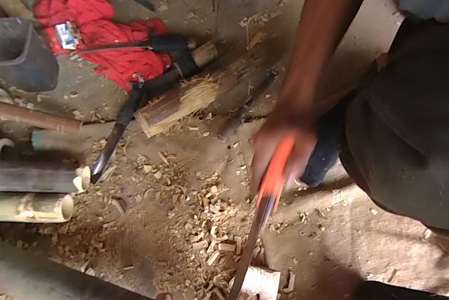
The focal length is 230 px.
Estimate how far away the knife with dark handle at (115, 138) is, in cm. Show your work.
Edges: (144, 82), (90, 182)
Physical size ≈ 27.2 cm
Size in the image = √((144 - 90)² + (182 - 82)²) = 114 px
Depth = focal length · physical size / size in the image = 230 · 27.2 / 114 = 54.9 cm
